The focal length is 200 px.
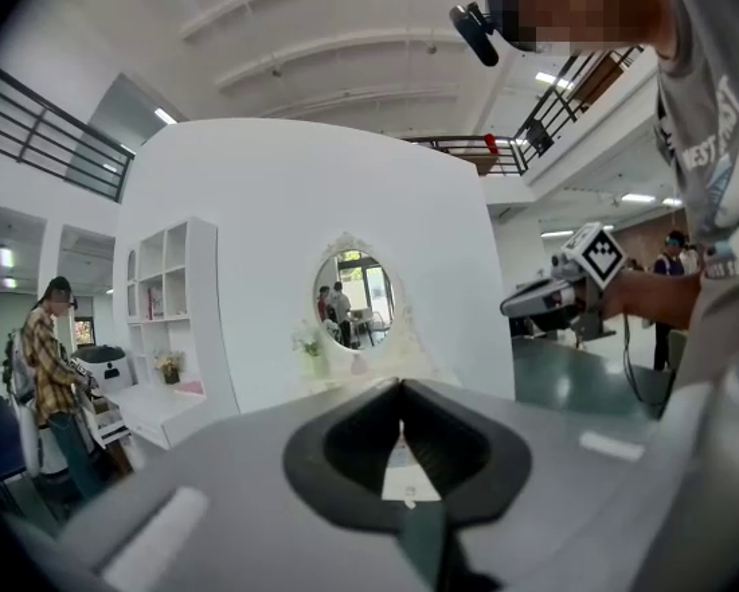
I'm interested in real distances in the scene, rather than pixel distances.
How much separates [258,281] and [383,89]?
527.4 centimetres

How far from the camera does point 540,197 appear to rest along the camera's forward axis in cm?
230.0

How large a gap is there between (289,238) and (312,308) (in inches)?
18.12

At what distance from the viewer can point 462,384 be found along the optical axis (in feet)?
3.58

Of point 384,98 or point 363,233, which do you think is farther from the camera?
point 384,98

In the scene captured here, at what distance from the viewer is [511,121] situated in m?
3.21

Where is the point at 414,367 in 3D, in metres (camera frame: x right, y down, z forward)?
(0.235, 0.391, 1.049)

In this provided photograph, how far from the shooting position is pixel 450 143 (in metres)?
2.75

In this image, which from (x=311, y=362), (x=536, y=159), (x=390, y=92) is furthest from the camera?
(x=390, y=92)

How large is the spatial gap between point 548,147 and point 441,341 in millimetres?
3653

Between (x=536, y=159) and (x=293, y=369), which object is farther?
(x=536, y=159)

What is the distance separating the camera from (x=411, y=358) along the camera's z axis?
3.557 feet

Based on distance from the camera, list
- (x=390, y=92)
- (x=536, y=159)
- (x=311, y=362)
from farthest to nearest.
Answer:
1. (x=390, y=92)
2. (x=536, y=159)
3. (x=311, y=362)

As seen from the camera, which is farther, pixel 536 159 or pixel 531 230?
pixel 531 230

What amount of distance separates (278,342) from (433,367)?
3.067 feet

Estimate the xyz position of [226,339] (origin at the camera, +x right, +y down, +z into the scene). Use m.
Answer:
(-1.001, 0.315, 1.290)

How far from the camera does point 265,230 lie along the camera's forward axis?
1.23m

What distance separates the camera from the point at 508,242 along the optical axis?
3.54m

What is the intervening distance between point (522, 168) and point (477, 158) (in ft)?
3.16

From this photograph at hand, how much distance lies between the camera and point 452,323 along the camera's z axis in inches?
43.40

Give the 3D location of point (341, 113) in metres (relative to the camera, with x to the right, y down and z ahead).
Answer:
(-0.856, -4.667, 4.097)

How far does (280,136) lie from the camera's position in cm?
124.1

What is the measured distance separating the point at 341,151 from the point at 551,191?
10.228ft
